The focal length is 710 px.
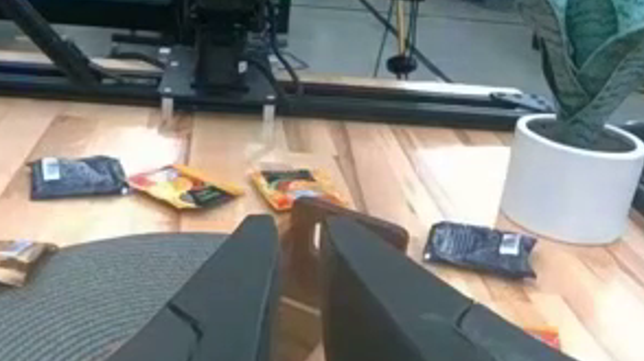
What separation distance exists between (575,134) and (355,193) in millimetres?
175

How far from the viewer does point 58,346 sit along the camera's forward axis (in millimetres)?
370

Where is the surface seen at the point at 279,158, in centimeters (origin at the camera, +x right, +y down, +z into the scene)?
(-4.1, -2.1, 65.6)

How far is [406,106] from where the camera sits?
79.9 centimetres

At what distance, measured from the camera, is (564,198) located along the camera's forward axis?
1.835 ft

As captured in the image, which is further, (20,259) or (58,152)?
(58,152)

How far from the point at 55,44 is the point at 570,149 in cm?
49.6

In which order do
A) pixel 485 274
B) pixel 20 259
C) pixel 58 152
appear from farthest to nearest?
pixel 58 152 > pixel 485 274 > pixel 20 259

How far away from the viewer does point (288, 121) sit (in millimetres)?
749

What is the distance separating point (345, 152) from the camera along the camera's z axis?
0.688m

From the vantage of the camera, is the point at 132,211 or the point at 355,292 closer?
the point at 355,292

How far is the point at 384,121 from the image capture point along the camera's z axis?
786mm

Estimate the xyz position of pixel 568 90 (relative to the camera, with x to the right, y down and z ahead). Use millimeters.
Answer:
(181, -68, 551)

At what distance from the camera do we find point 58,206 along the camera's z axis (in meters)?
0.510

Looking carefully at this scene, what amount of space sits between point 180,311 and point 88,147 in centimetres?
58.4

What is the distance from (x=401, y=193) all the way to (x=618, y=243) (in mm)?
168

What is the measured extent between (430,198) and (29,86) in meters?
0.428

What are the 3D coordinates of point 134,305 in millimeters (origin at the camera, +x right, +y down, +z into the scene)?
(-111, 73, 414)

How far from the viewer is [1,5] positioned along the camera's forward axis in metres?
0.676

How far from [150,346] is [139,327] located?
13.72 inches

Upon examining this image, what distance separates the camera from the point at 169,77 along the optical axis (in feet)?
2.475

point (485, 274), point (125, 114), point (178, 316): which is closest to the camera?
point (178, 316)

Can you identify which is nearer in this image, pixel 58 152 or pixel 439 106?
pixel 58 152
